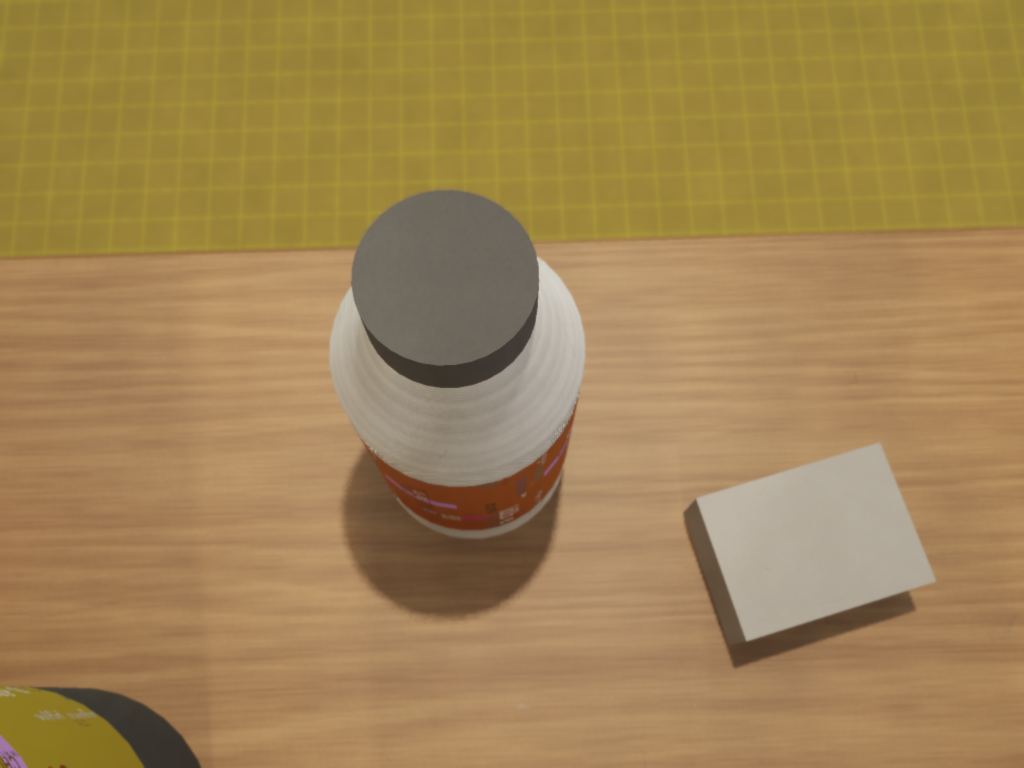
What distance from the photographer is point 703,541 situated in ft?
0.891

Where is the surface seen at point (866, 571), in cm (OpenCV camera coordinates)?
(8.5, 4.5, 26.1)

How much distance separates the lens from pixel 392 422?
0.642ft

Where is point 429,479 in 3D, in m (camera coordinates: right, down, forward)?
(-0.016, 0.019, 0.210)

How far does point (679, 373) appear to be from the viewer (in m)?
0.297

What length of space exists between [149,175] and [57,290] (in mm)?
936

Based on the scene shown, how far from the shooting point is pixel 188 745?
0.889 ft

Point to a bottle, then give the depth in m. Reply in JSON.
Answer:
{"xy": [459, 362], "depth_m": 0.169}

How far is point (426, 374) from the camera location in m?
0.175

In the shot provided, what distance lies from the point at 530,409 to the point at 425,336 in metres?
0.033

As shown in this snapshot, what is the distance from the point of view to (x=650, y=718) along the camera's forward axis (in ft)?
0.894

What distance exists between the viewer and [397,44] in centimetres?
122.4

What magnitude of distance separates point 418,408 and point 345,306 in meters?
0.029

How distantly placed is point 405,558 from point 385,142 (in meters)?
0.964

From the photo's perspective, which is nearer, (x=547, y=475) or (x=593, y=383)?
(x=547, y=475)

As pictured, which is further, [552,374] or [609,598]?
[609,598]

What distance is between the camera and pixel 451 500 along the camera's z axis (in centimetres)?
22.9

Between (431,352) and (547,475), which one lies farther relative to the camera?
(547,475)
